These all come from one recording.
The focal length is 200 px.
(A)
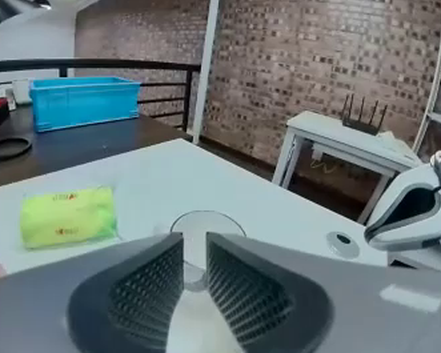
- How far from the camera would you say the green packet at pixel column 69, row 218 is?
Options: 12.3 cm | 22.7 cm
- 22.7 cm
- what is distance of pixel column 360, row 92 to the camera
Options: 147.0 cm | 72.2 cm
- 147.0 cm
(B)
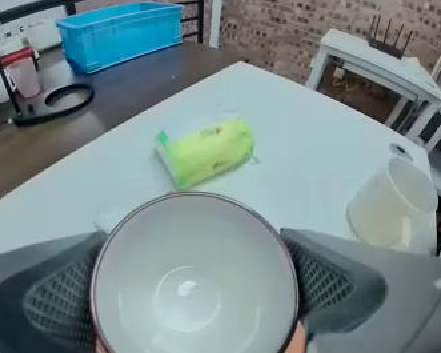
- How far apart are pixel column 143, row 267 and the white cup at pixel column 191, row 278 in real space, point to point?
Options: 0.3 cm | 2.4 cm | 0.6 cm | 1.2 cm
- 2.4 cm
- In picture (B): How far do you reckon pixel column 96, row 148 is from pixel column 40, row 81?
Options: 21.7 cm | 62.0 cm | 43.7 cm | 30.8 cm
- 43.7 cm
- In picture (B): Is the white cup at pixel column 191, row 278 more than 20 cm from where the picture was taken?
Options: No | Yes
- No
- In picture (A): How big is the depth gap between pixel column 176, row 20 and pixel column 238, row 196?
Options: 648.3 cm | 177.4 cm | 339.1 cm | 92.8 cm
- 177.4 cm
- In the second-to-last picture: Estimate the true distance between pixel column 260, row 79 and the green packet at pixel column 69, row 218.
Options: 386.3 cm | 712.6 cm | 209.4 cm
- 209.4 cm
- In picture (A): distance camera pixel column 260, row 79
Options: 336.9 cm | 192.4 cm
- 192.4 cm
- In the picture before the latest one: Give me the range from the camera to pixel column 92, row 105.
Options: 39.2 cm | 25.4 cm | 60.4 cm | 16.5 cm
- 60.4 cm
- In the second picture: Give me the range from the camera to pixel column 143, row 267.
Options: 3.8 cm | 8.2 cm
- 8.2 cm
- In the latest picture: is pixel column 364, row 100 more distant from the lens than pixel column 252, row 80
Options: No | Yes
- Yes
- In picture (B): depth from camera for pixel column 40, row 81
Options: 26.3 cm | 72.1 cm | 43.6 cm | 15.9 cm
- 43.6 cm
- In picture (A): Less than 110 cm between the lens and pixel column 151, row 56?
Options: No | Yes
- No
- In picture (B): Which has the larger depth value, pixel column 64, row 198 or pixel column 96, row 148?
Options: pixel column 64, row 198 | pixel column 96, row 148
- pixel column 96, row 148
